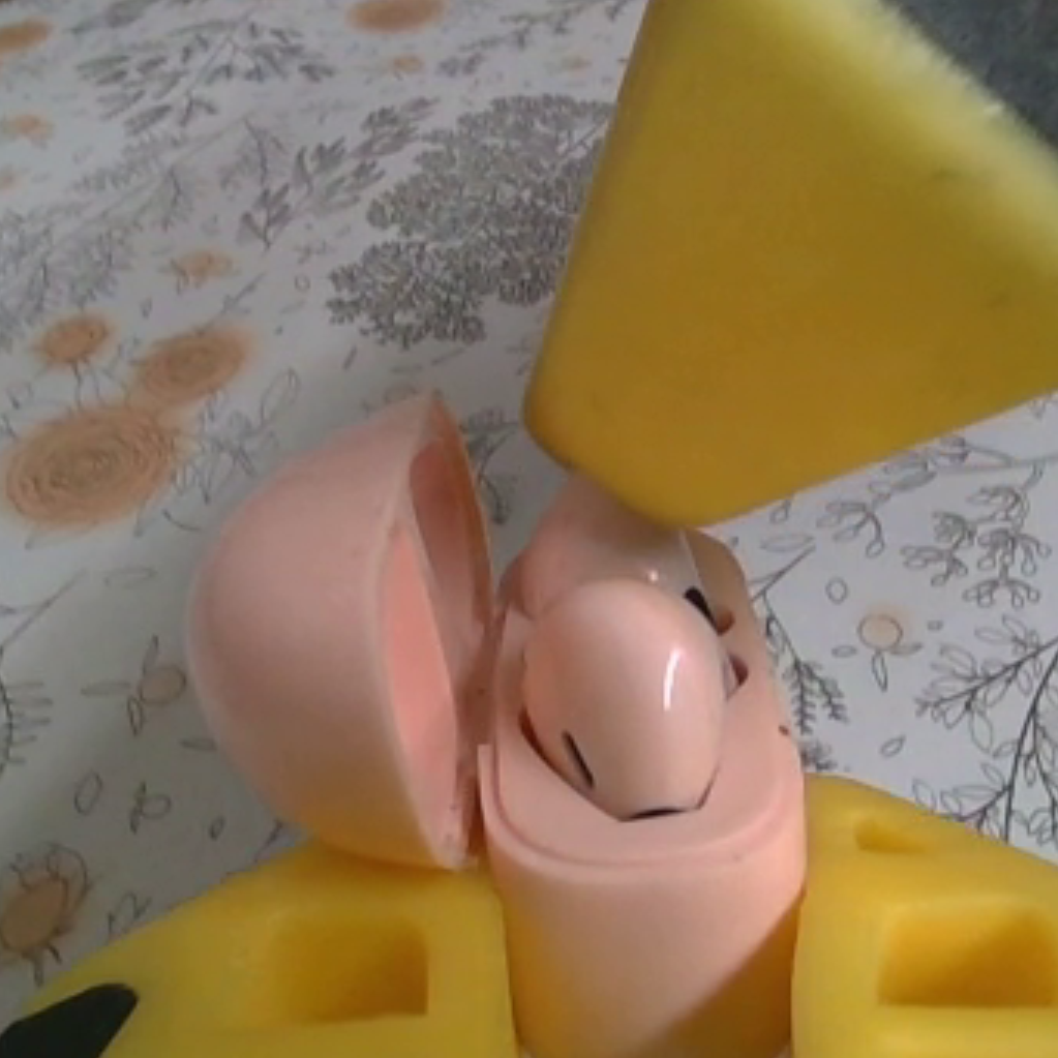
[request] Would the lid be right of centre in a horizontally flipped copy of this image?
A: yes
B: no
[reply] A
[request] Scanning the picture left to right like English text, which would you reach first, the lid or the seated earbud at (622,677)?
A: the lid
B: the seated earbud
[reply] A
